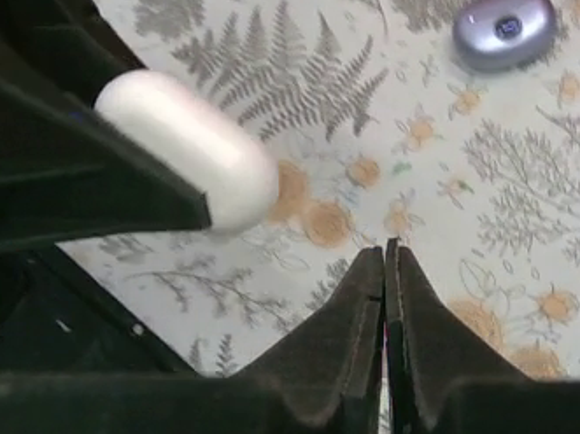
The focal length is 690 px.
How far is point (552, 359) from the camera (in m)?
0.37
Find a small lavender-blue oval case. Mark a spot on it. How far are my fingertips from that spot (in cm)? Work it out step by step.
Where the fingertips would meet: pixel (384, 264), depth ≈ 14.9 cm
Small lavender-blue oval case: pixel (505, 28), depth ≈ 40.8 cm
Forward = object depth - fingertip depth = 40.8 - 14.9 = 25.9 cm
Right of the fingertips ≈ 6.9 cm
Down from the fingertips ≈ -10.6 cm
Distance = √(forward² + right² + down²) = √(25.9² + 6.9² + (-10.6)²) = 28.8 cm
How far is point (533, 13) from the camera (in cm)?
40.9
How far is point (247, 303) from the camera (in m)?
0.41
